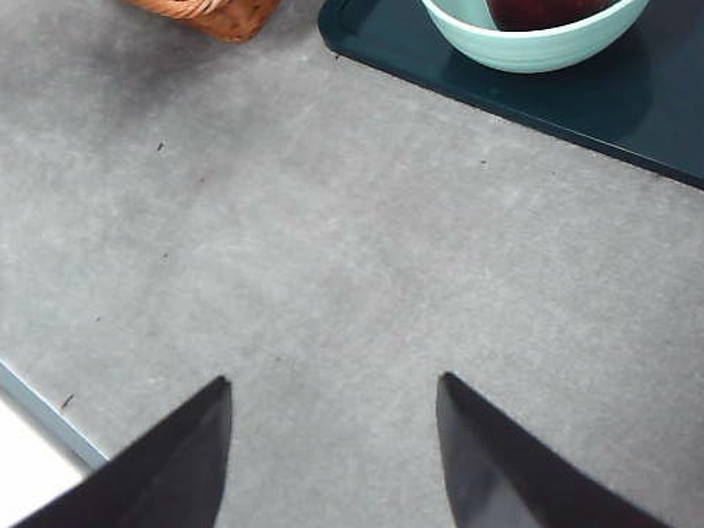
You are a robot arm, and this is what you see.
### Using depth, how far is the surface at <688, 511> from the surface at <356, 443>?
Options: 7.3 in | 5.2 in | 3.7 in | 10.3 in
5.2 in

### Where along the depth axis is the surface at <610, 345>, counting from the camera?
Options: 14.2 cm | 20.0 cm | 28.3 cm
28.3 cm

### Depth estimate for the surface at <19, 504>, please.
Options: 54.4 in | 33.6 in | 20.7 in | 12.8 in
12.8 in

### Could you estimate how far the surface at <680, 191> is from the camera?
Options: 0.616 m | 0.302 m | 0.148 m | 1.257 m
0.302 m

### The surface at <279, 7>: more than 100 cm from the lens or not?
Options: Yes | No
No

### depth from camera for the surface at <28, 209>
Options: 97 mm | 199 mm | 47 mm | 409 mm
409 mm

